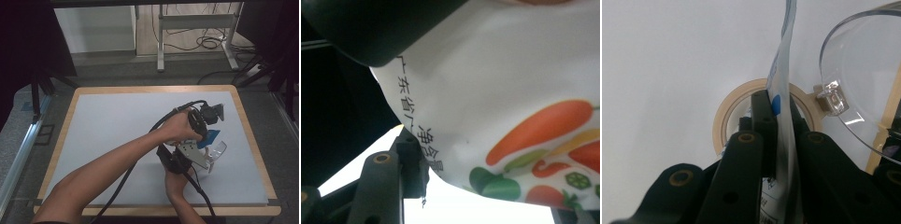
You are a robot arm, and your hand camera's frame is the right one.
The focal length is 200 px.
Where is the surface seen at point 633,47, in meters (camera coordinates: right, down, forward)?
(-0.133, -0.072, 0.230)

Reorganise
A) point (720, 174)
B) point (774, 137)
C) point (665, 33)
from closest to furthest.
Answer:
point (720, 174) → point (774, 137) → point (665, 33)

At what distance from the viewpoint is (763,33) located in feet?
0.770

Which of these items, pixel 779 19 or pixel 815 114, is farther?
pixel 779 19

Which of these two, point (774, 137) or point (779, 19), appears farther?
point (779, 19)

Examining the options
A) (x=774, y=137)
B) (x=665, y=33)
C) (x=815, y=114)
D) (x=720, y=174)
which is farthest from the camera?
(x=665, y=33)

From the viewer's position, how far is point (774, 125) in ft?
0.282

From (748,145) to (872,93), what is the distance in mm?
229

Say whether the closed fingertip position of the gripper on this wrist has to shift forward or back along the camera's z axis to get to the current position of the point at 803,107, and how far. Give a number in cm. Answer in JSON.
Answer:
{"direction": "forward", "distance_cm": 3.5}

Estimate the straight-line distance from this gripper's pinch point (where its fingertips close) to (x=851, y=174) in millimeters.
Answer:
57

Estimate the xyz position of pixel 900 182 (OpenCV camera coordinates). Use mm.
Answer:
(45, 21, 59)

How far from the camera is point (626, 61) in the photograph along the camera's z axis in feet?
0.756

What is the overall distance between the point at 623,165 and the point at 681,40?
15.9cm

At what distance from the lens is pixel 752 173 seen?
0.061 m

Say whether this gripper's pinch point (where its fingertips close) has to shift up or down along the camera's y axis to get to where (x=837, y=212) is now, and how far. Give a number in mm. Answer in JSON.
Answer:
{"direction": "down", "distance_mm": 24}

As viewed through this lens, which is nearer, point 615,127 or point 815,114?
point 815,114

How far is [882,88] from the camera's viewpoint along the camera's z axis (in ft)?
0.803

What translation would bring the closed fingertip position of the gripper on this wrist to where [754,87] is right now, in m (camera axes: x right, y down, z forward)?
(-0.010, -0.019, 0.032)

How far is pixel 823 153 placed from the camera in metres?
0.069

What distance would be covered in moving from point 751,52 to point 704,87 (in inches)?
2.70

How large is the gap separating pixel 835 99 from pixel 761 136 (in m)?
0.075

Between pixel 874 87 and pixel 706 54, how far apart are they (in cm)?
20.6

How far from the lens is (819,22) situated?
243 millimetres

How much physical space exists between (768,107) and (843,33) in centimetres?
5.2

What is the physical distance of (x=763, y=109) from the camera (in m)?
0.097

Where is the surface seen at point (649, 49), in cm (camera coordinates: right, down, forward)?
(-11.5, -7.0, 23.1)

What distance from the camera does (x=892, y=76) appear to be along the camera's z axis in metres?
0.245
